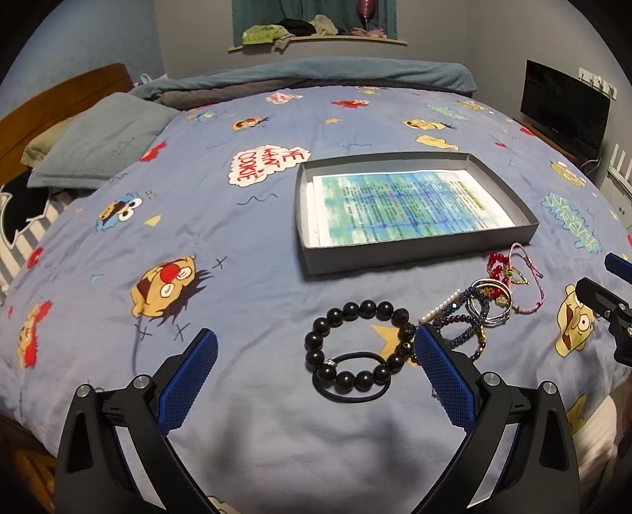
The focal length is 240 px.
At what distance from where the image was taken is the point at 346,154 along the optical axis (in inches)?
16.29

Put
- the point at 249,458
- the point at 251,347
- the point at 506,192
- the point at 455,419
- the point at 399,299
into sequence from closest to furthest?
the point at 455,419 < the point at 249,458 < the point at 251,347 < the point at 399,299 < the point at 506,192

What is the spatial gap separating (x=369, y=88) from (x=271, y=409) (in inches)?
46.64

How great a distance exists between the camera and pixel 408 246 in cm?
21.6

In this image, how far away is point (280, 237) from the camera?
0.934 feet

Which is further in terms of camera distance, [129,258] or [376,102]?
[376,102]

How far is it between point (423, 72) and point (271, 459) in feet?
4.73

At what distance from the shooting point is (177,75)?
150.4cm

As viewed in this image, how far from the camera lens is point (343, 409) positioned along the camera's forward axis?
0.16 m

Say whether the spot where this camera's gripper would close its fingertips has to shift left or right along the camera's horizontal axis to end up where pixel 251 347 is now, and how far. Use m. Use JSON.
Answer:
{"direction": "left", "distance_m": 0.054}

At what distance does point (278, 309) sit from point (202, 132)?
0.66 m

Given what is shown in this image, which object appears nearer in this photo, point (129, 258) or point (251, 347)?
point (251, 347)

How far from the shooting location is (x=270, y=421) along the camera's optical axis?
15.4cm

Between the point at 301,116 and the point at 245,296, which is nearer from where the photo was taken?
the point at 245,296

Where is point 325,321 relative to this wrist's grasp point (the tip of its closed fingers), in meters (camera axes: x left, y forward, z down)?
(-0.008, 0.067, 0.015)

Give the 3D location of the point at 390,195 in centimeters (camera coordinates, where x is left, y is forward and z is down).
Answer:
(-10.4, 31.9, -9.1)

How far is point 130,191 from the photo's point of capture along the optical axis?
399 mm

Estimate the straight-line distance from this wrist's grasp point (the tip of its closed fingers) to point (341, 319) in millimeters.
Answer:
76

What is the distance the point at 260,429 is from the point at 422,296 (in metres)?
0.18

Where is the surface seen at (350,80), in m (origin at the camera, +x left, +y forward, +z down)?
(-0.166, 0.924, -0.864)

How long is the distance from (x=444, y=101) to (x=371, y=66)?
42.5 centimetres

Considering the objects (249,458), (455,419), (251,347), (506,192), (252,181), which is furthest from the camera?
(252,181)

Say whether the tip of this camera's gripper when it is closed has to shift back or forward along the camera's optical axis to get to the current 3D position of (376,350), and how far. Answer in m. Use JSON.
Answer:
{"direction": "forward", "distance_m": 0.056}

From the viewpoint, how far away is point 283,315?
8.34 inches

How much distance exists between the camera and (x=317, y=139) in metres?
0.48

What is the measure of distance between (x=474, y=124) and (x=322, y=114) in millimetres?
482

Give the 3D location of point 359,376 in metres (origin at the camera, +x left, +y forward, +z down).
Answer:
(-0.033, 0.168, 0.087)
